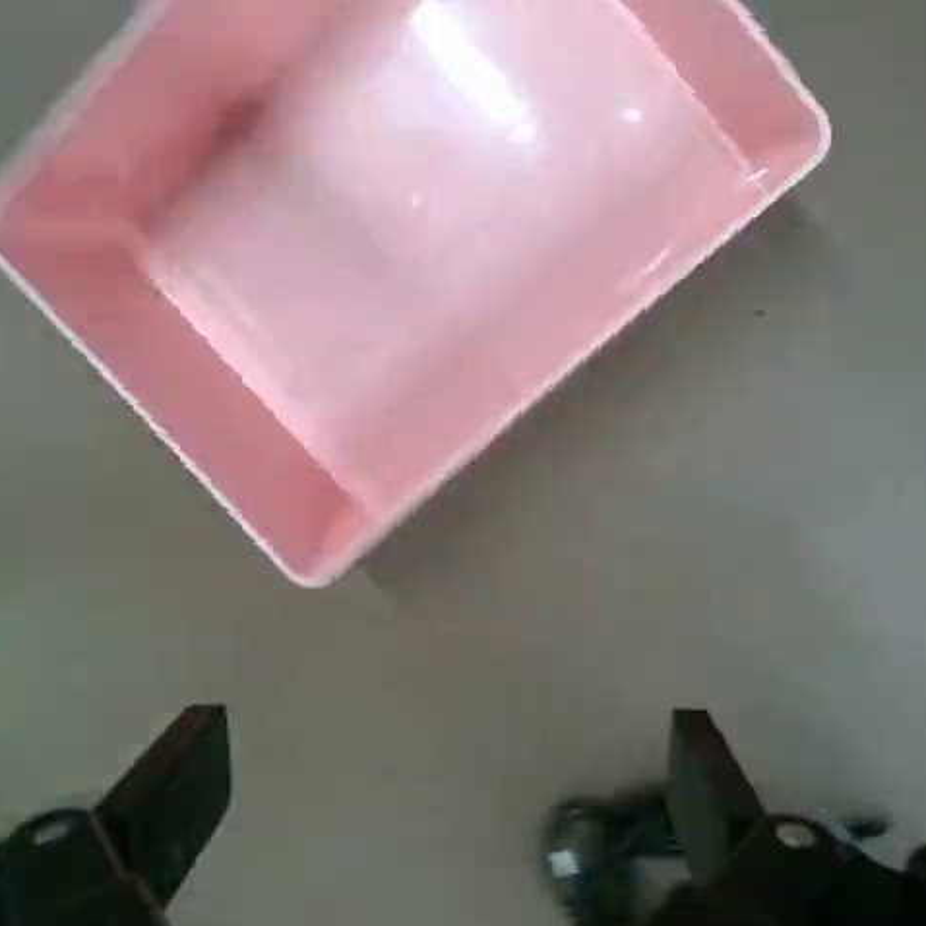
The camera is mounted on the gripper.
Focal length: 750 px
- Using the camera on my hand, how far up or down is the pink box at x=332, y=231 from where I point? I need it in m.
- Up by 0.154 m
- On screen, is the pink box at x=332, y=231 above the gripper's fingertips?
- Yes
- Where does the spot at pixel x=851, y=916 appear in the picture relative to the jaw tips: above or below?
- Below
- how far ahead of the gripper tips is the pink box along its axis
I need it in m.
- 0.291 m
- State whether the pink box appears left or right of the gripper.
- Left
